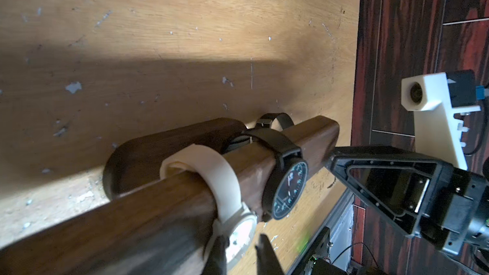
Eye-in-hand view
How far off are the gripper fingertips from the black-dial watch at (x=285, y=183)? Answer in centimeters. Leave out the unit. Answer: 4.7
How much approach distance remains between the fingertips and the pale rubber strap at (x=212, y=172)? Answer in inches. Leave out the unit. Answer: 0.5
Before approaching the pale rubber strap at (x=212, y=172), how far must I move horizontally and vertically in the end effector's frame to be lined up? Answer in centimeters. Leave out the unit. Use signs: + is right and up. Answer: [-1.1, 2.8]
